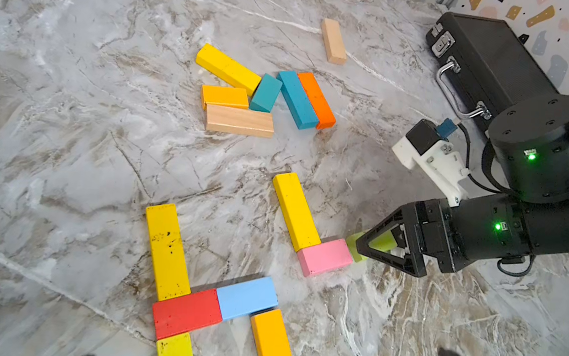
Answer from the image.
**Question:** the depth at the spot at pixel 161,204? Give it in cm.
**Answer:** About 35.6 cm.

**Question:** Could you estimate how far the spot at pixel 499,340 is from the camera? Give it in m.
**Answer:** Its depth is about 0.445 m.

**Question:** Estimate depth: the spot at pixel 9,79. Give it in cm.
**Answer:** Estimated at 35.4 cm.

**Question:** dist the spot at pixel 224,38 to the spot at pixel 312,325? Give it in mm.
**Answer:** I'd say 398 mm.

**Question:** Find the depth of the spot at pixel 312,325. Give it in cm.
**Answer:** The spot at pixel 312,325 sits about 35.9 cm away.

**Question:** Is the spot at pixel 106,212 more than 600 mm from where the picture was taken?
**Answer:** No.

